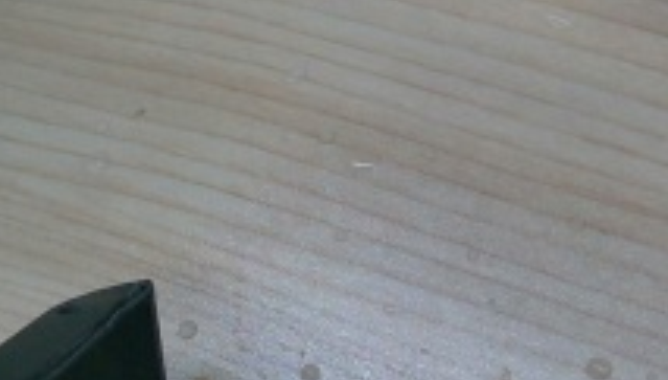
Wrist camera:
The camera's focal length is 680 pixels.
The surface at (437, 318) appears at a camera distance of 0.10 m.
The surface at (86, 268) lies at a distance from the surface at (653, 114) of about 0.10 m.
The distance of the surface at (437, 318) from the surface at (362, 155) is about 0.03 m.
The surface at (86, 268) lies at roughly 0.12 m from the camera.
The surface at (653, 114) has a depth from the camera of 0.12 m.
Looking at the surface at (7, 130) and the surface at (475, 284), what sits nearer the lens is the surface at (475, 284).
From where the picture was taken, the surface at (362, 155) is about 0.12 m away.
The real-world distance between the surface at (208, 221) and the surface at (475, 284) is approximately 0.05 m.
